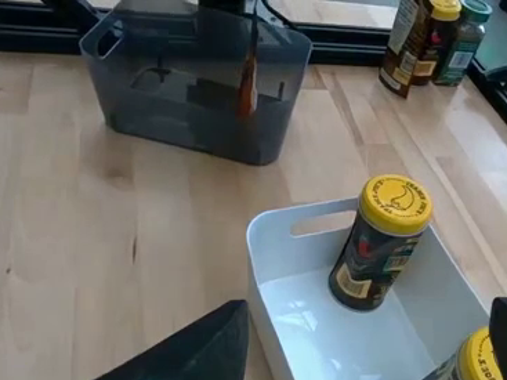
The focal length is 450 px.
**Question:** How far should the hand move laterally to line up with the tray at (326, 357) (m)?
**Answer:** 0.006m to the left or so.

